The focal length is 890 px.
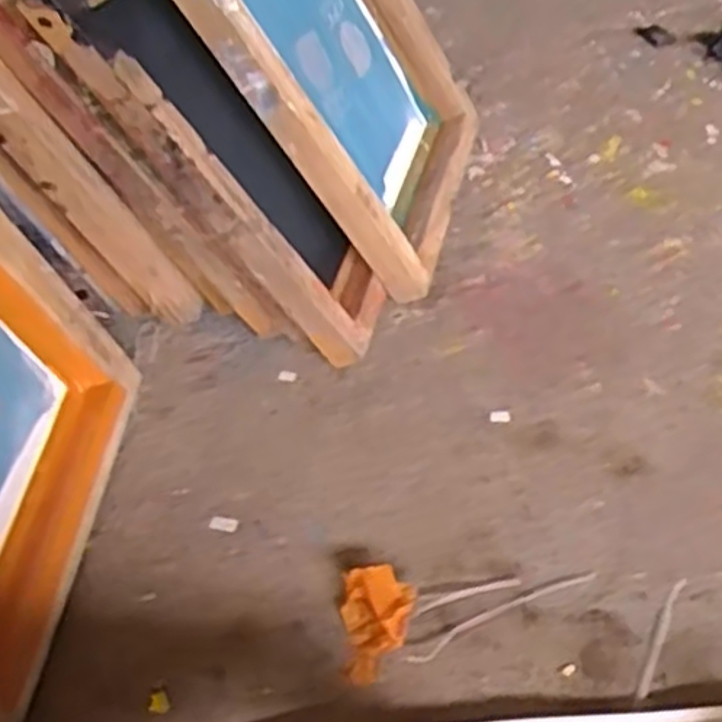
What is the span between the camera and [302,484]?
0.857 meters

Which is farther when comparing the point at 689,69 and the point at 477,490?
the point at 689,69

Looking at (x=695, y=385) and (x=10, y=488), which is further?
(x=695, y=385)

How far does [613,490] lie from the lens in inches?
32.37

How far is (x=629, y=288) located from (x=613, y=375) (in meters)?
0.133

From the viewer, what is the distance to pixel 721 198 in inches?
42.37

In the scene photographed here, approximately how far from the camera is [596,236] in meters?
1.064

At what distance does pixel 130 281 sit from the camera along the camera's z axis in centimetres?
95.4

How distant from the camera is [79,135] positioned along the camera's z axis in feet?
2.731

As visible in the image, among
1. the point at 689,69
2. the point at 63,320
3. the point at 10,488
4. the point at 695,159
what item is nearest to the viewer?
the point at 10,488

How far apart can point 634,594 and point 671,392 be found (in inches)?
8.94

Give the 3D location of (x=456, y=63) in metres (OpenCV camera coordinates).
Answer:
(0.145, -0.451, 1.310)

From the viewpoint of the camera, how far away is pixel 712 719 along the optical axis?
67.0cm

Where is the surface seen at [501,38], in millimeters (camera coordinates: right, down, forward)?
(226, -518, 1381)

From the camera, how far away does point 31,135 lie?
80.6 centimetres

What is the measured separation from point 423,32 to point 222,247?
1.460 ft

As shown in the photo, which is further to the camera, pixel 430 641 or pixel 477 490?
pixel 477 490

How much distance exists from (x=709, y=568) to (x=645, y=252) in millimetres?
409

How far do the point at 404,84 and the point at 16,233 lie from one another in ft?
1.763

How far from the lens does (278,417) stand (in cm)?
90.8

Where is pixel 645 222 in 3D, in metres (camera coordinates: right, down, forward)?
(0.350, -0.169, 1.066)

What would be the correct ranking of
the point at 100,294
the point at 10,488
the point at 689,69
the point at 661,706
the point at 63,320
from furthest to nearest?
the point at 689,69, the point at 100,294, the point at 63,320, the point at 10,488, the point at 661,706

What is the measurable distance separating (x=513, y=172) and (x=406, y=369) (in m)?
0.373
